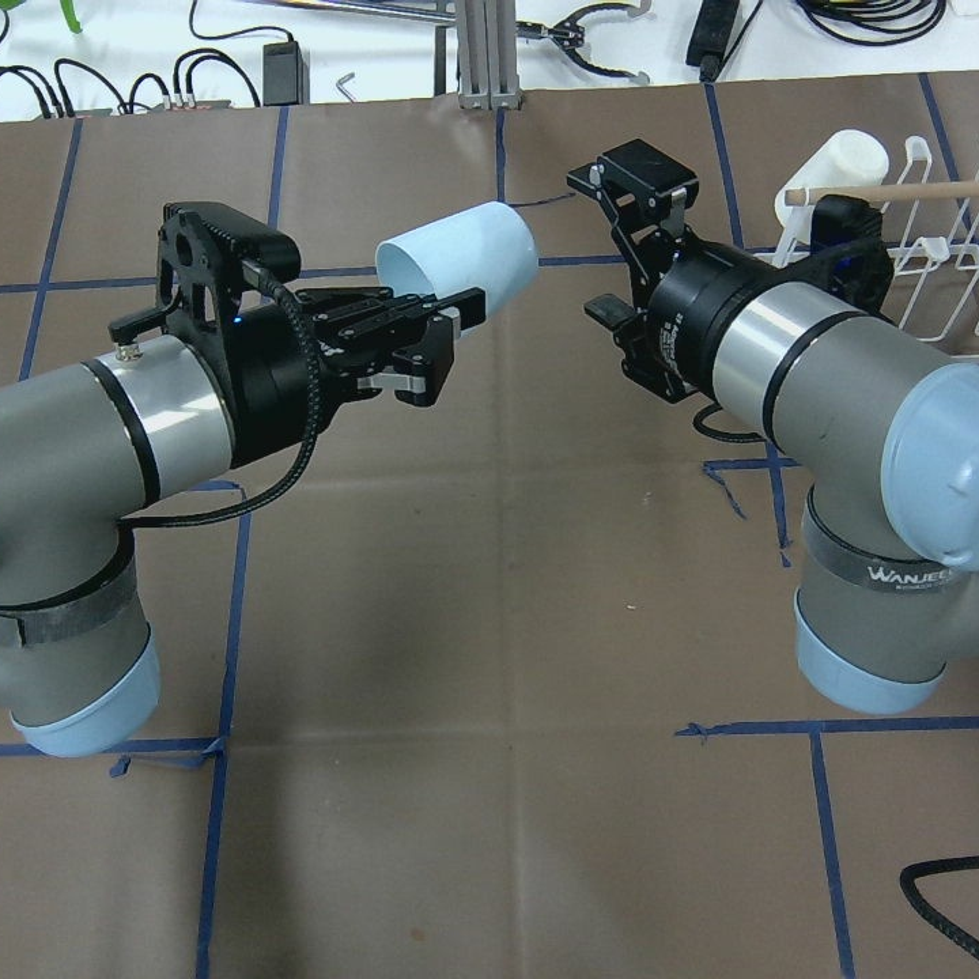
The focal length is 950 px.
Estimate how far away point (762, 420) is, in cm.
45.3
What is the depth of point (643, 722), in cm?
78.6
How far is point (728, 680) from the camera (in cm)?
79.8
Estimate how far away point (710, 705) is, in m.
0.790
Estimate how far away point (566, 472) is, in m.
0.886
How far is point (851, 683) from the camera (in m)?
0.478
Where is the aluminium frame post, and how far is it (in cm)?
(488, 79), 102.9 cm
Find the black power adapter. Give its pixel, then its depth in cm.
(286, 65), 121.6 cm
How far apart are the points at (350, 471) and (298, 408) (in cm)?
42.0
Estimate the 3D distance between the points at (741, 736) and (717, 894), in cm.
12.2
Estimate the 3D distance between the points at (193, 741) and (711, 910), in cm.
43.8
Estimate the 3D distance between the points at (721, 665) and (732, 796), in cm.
10.5
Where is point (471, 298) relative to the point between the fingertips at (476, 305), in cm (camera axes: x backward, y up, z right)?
1.4, 0.1, -0.3
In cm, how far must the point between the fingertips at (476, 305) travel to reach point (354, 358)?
11.2
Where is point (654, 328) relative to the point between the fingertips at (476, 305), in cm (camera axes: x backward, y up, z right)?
7.1, -2.6, 9.6
